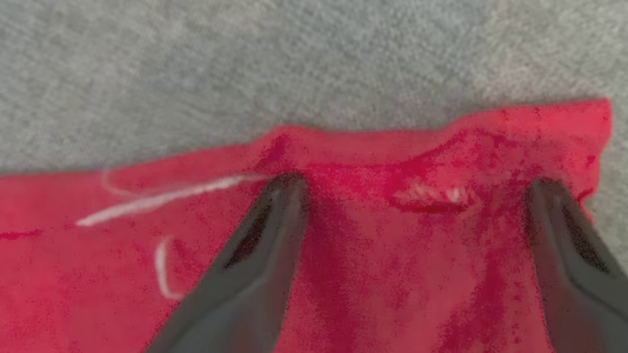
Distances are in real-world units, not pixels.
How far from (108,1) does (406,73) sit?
0.142 ft

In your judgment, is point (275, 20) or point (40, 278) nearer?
point (275, 20)

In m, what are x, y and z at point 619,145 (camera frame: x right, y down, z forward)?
(0.044, -0.004, 0.078)

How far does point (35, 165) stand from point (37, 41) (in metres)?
0.019

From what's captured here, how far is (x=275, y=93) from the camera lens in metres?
0.087

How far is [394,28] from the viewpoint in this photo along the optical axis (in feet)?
0.256

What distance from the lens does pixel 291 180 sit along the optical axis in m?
0.085

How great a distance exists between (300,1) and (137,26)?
2.4cm

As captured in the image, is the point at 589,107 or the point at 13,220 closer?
the point at 589,107

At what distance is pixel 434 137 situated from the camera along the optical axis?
80mm

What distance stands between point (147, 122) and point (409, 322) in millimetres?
52

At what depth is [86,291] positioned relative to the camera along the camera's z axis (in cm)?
10.3

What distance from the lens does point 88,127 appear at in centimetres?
9.1

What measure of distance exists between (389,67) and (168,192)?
3.8cm

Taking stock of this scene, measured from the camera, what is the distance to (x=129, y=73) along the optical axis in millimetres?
87

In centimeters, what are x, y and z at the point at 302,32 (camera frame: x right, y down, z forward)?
(-0.1, -2.0, 8.1)

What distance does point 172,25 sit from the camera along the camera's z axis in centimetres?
8.4

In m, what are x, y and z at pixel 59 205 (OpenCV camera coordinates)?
(-0.038, 0.004, 0.094)

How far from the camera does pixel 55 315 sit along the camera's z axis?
0.105 m

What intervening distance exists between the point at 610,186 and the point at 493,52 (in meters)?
0.027
